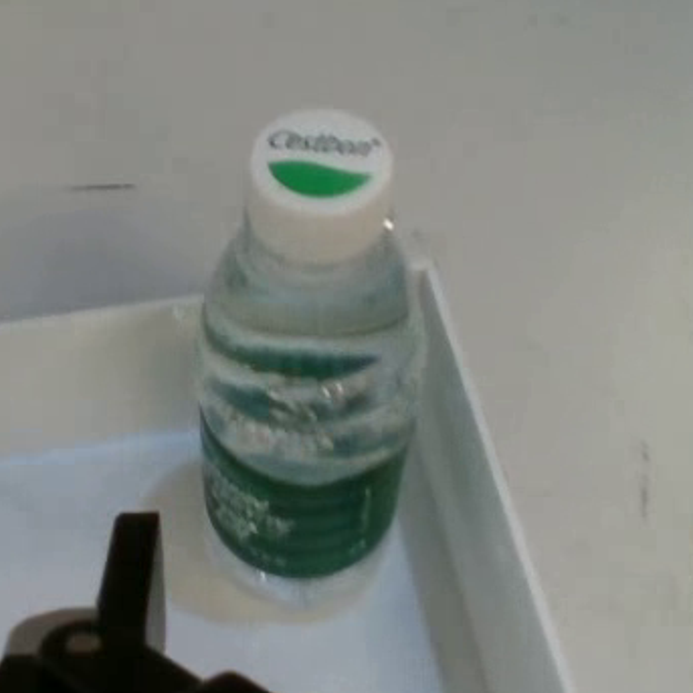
Give your best guess for how wide the bottle at 310,324 is. (in cm) Roughly is fine. approx. 6 centimeters
What depth does the camera see the bottle at 310,324 at? (in cm) Roughly is fine. approx. 28 centimeters
